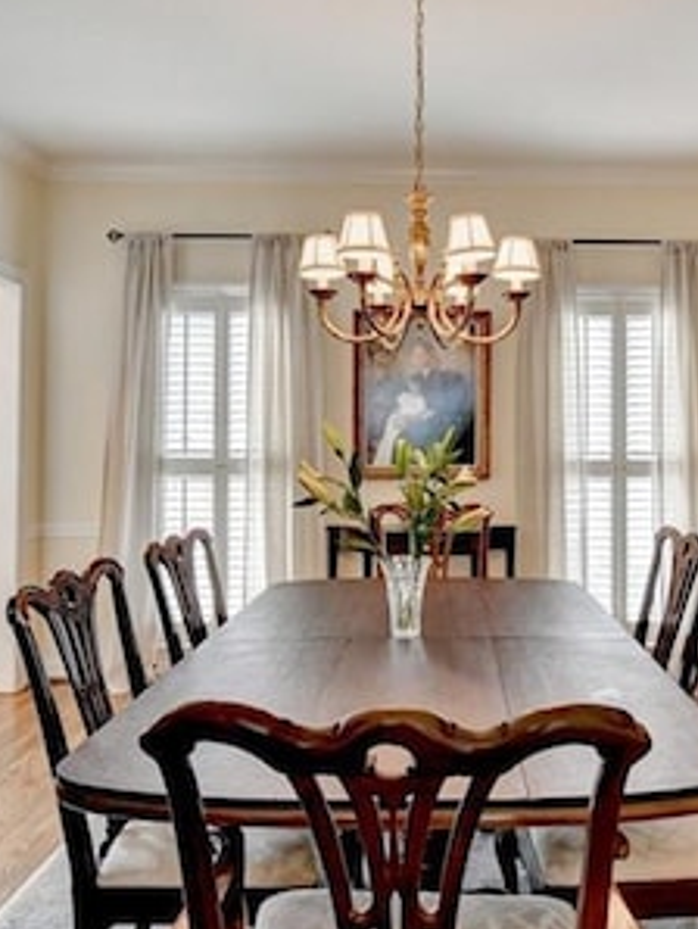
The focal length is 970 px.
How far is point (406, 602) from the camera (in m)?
2.600
